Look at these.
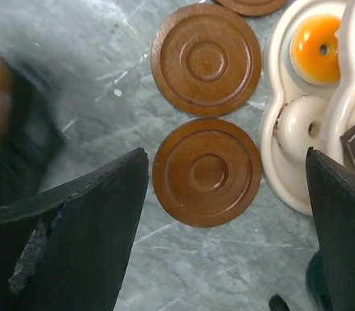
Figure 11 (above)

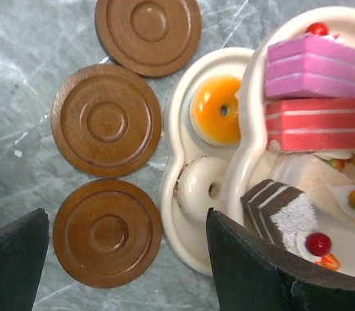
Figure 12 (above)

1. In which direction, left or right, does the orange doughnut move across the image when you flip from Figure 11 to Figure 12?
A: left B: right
A: left
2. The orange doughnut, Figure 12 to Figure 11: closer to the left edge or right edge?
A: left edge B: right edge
B: right edge
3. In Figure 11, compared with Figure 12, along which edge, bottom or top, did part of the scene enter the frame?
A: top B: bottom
B: bottom
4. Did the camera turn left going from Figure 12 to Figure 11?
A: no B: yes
B: yes
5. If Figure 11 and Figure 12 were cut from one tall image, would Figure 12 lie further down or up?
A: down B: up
B: up
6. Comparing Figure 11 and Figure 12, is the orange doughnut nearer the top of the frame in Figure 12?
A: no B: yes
A: no
